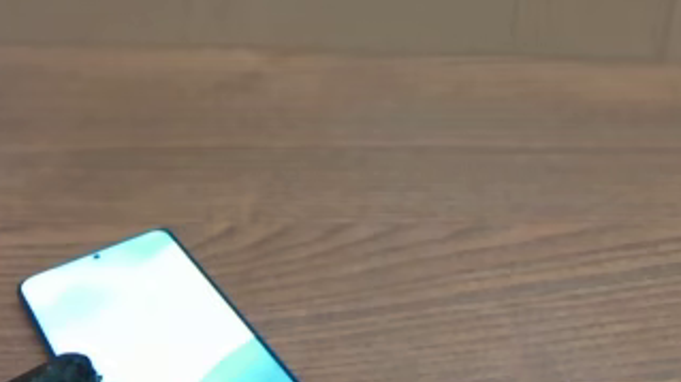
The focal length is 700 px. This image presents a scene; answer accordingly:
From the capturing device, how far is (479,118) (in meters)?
0.519

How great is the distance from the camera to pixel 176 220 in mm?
415

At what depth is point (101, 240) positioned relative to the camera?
40.1cm

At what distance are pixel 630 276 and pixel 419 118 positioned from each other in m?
0.209

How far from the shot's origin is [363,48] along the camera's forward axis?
0.622 metres

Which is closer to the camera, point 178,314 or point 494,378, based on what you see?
point 494,378

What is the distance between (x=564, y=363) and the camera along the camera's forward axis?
31.9cm

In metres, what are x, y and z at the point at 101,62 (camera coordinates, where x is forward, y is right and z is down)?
(0.595, -0.192, -0.106)

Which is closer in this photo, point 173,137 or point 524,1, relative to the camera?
point 173,137

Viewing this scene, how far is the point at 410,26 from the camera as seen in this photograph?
23.98 inches

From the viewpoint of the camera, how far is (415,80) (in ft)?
1.880

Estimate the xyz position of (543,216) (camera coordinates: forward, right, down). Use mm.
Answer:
(413, 124, 16)

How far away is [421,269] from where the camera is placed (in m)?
0.376

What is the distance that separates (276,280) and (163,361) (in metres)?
0.074

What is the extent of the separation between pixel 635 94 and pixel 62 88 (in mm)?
455

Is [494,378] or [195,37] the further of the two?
[195,37]

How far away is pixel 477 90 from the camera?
55.9 centimetres

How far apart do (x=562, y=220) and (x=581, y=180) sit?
53 millimetres

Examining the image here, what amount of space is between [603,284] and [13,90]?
445 mm

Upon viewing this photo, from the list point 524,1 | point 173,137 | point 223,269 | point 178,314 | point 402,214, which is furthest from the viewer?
point 524,1

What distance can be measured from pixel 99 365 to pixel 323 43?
37.7 centimetres

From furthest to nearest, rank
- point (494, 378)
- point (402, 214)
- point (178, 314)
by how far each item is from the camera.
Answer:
point (402, 214)
point (178, 314)
point (494, 378)

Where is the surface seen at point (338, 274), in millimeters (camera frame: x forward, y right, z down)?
(374, 0, 43)
